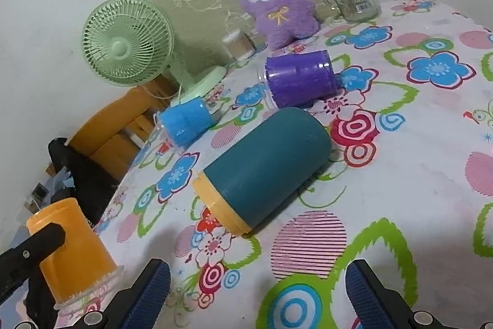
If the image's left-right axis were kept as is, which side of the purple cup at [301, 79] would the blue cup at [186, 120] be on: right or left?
left

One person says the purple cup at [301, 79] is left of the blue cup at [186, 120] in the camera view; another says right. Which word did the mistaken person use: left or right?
left

